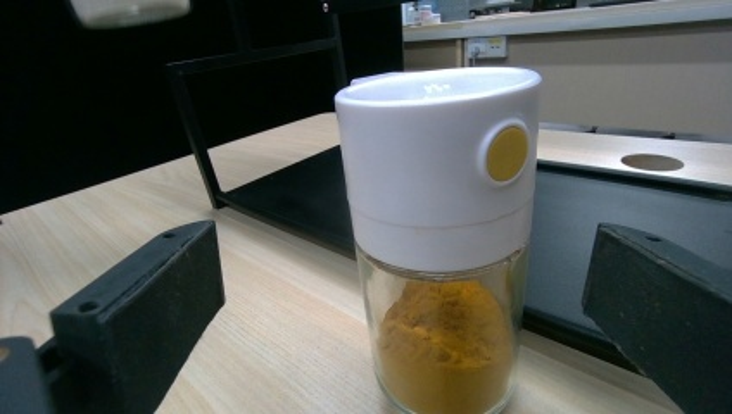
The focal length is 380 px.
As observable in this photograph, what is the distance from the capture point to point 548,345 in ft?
0.62

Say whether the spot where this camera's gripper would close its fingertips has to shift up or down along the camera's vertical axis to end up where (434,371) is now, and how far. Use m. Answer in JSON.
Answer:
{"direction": "down", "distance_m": 0.054}

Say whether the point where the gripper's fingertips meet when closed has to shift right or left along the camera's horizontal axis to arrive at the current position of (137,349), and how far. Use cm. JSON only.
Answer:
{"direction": "left", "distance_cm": 4.7}

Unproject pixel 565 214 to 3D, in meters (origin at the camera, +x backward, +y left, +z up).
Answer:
(-0.289, -0.155, -0.006)

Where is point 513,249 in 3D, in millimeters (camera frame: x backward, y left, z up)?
(-117, -46, -13)

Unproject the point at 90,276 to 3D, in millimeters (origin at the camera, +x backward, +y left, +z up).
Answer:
(-296, 219, -56)

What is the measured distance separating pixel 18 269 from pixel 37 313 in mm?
90

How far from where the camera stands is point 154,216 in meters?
0.39

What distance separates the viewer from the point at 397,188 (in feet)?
0.35

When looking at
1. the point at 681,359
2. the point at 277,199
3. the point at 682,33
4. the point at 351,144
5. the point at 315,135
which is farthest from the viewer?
the point at 682,33

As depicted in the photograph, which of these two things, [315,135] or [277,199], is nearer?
[277,199]

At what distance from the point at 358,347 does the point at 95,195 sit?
432 millimetres

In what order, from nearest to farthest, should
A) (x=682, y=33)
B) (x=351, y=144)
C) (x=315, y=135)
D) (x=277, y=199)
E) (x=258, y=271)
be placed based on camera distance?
(x=351, y=144), (x=258, y=271), (x=277, y=199), (x=315, y=135), (x=682, y=33)

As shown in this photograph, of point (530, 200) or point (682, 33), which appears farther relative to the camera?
point (682, 33)

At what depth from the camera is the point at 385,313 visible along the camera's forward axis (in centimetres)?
13.5

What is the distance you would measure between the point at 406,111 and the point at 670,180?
323mm

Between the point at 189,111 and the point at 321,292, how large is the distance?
22.3 centimetres

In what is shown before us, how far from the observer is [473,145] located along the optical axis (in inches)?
3.83

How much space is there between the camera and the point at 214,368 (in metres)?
0.20

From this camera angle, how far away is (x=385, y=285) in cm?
12.7

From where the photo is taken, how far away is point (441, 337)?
0.13m

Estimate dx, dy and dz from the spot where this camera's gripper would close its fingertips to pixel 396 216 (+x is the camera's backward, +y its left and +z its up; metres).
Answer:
(0.002, 0.000, 0.004)

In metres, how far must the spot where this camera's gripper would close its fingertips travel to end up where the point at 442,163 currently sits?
0.03

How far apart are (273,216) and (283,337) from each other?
0.14 m

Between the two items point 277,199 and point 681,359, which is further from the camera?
point 277,199

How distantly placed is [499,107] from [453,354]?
85 mm

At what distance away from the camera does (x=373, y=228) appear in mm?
118
